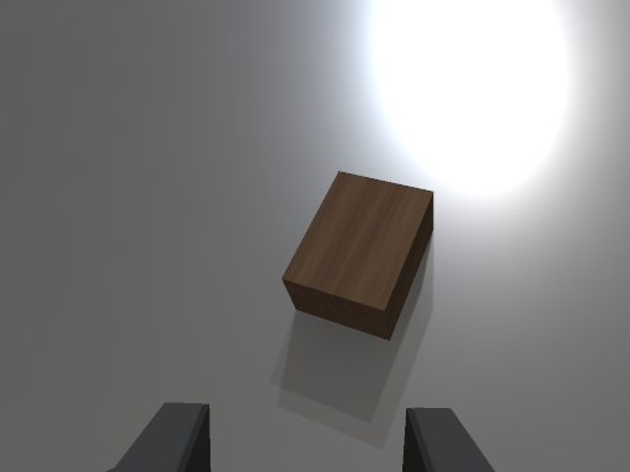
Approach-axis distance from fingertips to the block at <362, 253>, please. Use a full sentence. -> The forward offset of the block at <362, 253> from the gripper's fingertips along the tool axis is 73 millimeters.
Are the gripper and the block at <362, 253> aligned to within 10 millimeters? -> No
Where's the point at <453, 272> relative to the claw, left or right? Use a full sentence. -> To bring the tool in line with the point at <453, 272>, nudge it right.
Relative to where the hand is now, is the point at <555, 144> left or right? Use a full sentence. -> Relative to the end effector, the point at <555, 144> falls on the right.
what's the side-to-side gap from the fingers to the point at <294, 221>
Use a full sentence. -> For the fingers to line up with the point at <294, 221>, the hand should shift 6 millimeters to the left.
